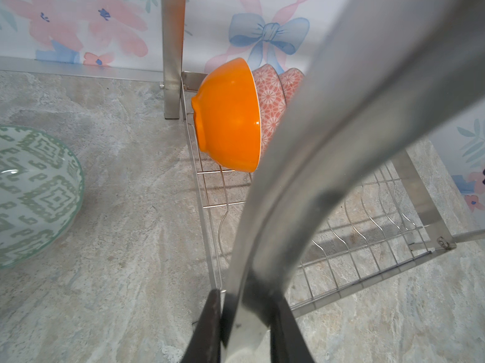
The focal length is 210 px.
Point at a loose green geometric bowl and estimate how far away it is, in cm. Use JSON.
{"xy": [12, 200], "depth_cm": 20.8}
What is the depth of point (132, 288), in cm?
22.0
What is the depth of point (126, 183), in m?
0.257
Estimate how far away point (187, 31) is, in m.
0.317
